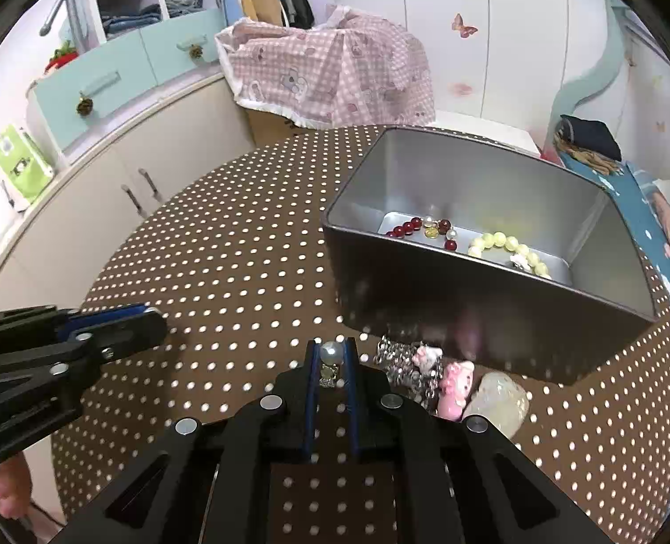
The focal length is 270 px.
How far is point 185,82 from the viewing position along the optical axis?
26.74 inches

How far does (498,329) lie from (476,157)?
3.83 inches

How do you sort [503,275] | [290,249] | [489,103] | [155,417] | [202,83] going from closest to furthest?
[503,275] → [155,417] → [290,249] → [202,83] → [489,103]

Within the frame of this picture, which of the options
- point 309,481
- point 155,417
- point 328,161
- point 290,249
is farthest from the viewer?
point 328,161

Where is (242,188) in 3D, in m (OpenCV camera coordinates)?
(-0.089, -0.082, 0.246)

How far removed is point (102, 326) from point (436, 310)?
0.473 feet

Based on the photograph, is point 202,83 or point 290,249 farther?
point 202,83

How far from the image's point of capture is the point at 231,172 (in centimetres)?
27.2

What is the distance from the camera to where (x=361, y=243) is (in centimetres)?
8.9

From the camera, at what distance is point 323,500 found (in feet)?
0.287

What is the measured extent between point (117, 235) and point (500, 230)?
82.2 centimetres

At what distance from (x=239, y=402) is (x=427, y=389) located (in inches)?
3.60

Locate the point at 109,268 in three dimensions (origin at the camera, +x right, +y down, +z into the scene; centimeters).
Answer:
(-22.5, -0.6, 20.5)

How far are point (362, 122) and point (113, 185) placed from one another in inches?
27.72

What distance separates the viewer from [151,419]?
0.115 m

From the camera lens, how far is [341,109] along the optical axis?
655mm

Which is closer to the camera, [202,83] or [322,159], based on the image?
[322,159]

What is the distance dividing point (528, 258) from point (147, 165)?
849 millimetres

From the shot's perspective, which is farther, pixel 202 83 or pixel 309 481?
pixel 202 83

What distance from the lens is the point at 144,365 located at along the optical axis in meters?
0.138

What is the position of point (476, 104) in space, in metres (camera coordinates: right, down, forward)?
(0.729, -0.871, 1.078)

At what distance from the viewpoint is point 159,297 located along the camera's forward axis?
172mm

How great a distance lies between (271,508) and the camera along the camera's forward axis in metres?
0.085
